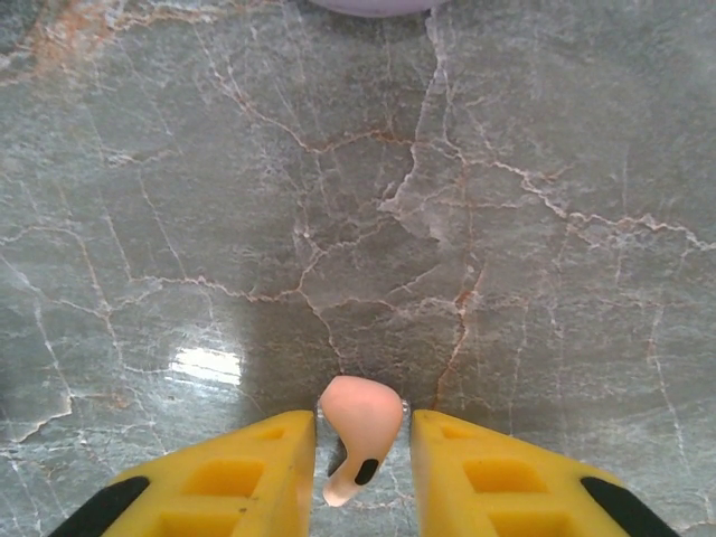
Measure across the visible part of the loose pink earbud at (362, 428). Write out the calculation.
Real size ~ 2.0 cm
Edge pixels: (359, 377), (366, 483)
Size in pixels = sqrt((366 - 359)**2 + (483 - 377)**2) = 106 px
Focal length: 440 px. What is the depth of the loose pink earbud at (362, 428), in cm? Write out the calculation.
Distance = focal length * real size / size in pixels = 440 * 2.0 / 106 = 8.3 cm
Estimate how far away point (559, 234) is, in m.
0.081
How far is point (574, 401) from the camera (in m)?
0.092
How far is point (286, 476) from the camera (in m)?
0.065
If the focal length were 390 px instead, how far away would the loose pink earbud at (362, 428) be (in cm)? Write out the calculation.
Distance = focal length * real size / size in pixels = 390 * 2.0 / 106 = 7.4 cm
